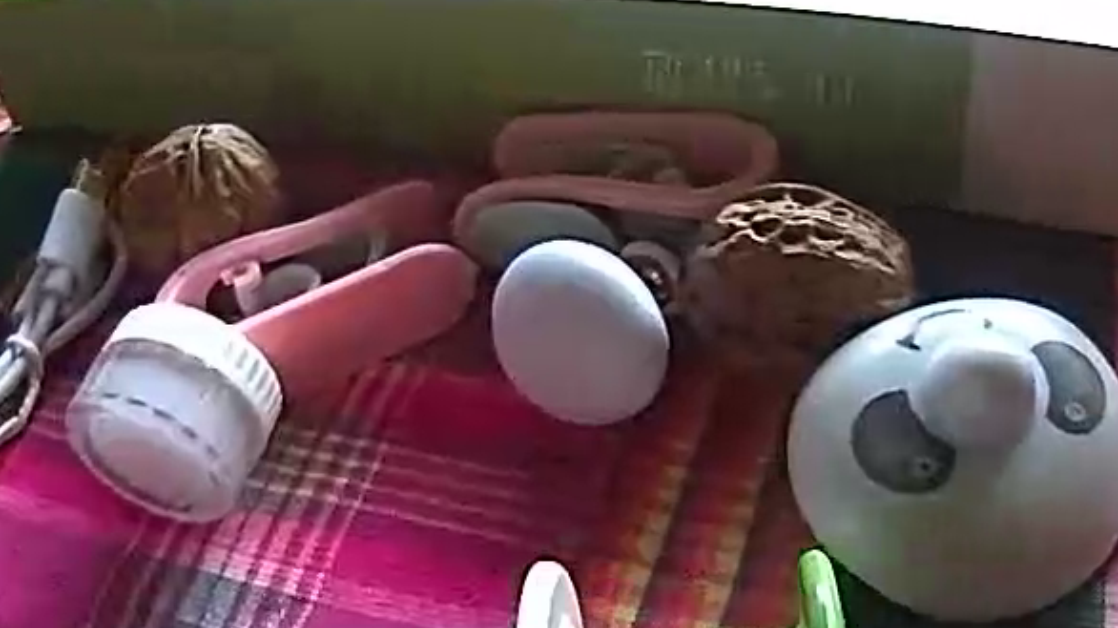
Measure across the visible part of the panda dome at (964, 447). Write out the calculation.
Actual span ≈ 3.9 cm
Edges: (964, 300), (964, 623)
Span in pixels = 623 - 300 = 323 px
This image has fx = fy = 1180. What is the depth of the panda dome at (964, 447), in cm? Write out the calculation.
Depth = focal length * actual span / span in pixels = 1180 * 3.9 / 323 = 14.2 cm
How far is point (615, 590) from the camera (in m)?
0.14
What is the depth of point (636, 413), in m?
0.16
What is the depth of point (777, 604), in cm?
14.2
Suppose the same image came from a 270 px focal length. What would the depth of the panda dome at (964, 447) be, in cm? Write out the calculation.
Depth = focal length * actual span / span in pixels = 270 * 3.9 / 323 = 3.3 cm
